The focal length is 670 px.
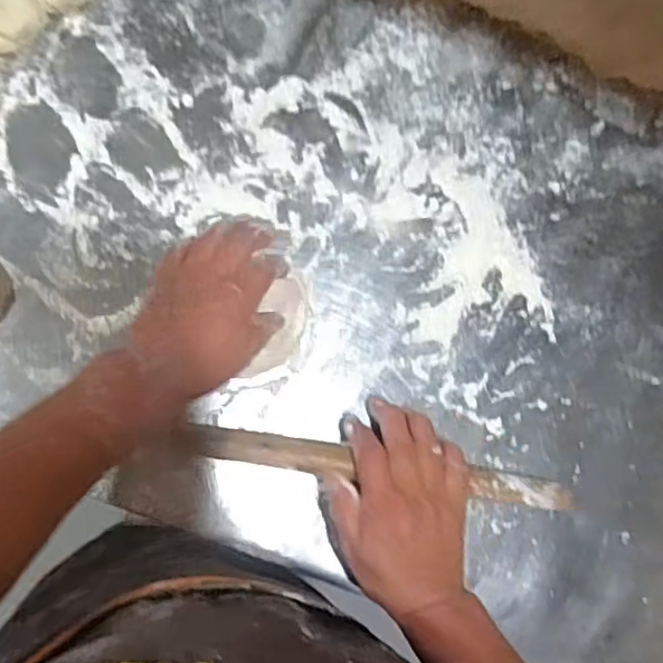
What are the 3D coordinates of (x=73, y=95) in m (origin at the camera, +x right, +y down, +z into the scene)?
(-0.191, -0.169, 0.497)

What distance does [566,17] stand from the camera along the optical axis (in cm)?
56.0

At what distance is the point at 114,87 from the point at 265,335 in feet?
0.704

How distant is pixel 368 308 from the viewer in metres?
0.536

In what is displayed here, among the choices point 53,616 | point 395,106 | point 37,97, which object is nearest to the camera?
point 53,616

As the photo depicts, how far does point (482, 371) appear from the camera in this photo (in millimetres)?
552

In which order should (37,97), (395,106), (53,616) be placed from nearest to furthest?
(53,616) < (37,97) < (395,106)

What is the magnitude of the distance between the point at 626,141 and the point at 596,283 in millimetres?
114

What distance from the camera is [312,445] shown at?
1.629 feet

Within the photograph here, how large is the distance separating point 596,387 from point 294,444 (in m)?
0.259

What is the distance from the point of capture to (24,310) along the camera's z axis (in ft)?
1.553

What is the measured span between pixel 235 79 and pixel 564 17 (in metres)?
0.254

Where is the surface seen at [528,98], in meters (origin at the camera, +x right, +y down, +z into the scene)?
(0.151, -0.178, 0.571)

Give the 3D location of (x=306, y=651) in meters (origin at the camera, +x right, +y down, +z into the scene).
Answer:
(-0.012, 0.153, 0.303)

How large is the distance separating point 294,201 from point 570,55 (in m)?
0.249

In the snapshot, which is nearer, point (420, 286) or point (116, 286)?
point (116, 286)

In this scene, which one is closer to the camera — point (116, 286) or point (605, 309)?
point (116, 286)

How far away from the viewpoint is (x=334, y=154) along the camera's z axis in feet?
1.763

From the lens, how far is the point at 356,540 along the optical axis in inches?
18.47

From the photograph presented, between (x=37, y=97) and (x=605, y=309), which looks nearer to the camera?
(x=37, y=97)

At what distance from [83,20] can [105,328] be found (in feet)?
0.726

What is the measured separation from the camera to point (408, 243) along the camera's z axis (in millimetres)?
545

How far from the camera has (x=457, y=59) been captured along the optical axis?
1.841ft
